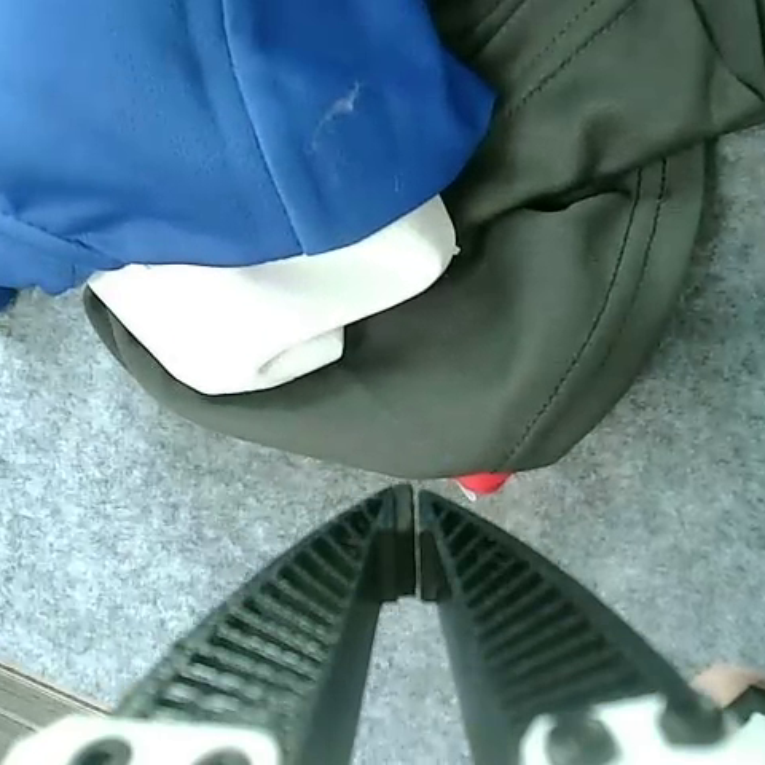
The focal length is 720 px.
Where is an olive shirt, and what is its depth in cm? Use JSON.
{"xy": [552, 305], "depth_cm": 17.9}
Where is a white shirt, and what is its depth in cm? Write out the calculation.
Location: (282, 311)
Endpoints: (138, 340), (441, 271)
Apparent size = √((441 − 138)² + (340 − 271)²) = 311 px
True size ≈ 8.4 cm
Depth = focal length × true size ÷ apparent size = 720 × 8.4 ÷ 311 = 19.4 cm
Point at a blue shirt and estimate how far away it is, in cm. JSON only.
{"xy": [187, 112], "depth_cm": 13.8}
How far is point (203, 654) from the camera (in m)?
0.089
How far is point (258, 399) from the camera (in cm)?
19.7
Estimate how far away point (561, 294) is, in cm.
17.8
